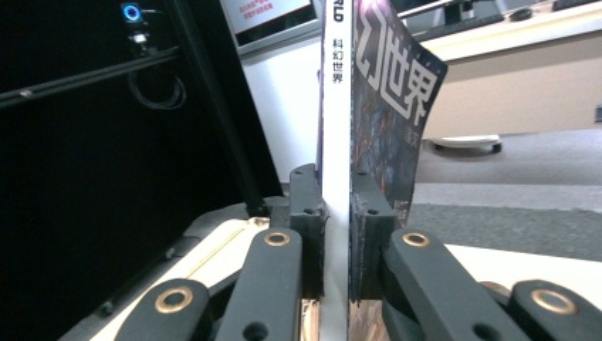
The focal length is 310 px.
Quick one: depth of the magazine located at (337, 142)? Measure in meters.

0.09 meters.

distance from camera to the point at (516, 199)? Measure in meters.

1.39 meters.

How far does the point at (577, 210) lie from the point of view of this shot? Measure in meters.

1.24 meters.

